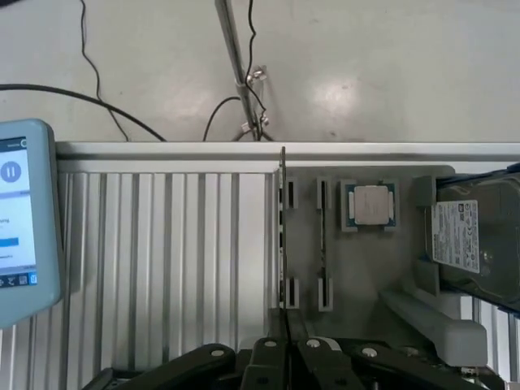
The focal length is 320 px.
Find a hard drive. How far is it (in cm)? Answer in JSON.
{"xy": [466, 236], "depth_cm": 27.9}
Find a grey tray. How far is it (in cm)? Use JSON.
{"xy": [357, 268], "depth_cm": 36.4}
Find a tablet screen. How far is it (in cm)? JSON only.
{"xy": [17, 219], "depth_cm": 34.8}
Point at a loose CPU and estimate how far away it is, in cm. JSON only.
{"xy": [370, 203], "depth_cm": 35.2}
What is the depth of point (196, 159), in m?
0.385
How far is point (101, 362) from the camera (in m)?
0.369
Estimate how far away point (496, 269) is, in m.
0.244
